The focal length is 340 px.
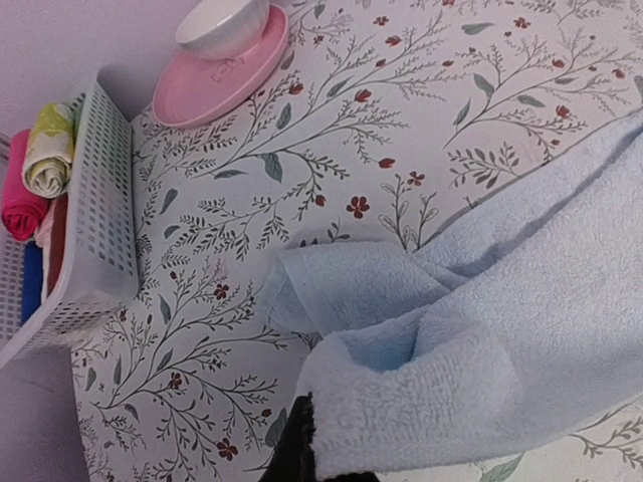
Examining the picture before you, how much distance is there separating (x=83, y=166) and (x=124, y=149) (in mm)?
112

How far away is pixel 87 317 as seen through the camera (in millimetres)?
276

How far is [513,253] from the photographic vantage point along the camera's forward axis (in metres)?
0.17

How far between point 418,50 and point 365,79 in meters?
0.06

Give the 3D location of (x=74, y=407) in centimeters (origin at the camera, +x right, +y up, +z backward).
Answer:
(-31.4, -22.1, -32.6)

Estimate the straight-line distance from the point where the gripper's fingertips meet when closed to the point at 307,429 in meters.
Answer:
0.02

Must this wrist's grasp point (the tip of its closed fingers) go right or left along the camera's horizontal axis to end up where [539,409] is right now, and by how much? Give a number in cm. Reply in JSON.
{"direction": "right", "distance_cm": 11.0}

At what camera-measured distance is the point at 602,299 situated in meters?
0.14

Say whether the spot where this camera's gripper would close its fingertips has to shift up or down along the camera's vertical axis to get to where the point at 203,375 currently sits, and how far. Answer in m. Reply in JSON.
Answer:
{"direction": "down", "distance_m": 0.059}

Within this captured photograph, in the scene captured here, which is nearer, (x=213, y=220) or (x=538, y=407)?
(x=538, y=407)

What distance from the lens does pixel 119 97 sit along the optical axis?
42.9cm

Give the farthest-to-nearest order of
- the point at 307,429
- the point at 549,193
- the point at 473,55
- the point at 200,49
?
the point at 200,49 > the point at 473,55 > the point at 549,193 > the point at 307,429

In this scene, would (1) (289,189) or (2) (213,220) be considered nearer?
(1) (289,189)

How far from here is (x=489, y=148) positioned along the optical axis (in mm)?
214

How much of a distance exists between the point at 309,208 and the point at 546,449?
0.755 feet

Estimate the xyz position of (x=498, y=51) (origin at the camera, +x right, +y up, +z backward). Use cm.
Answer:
(15.4, 15.7, -23.5)

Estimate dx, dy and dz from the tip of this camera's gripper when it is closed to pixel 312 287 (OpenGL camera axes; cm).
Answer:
(-0.3, 2.2, -10.3)

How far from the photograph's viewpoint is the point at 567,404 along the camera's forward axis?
0.13 m

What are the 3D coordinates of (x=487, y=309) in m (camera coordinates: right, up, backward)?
(0.087, -0.038, -0.159)

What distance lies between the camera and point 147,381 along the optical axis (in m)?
0.27

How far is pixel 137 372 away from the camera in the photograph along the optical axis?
279 mm

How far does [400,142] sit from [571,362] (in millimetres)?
188

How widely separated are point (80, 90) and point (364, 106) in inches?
15.65

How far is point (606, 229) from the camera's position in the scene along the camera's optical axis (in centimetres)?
15.3

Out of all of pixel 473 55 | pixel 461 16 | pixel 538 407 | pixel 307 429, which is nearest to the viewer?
pixel 307 429

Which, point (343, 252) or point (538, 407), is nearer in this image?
point (538, 407)

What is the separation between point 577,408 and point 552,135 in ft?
0.58
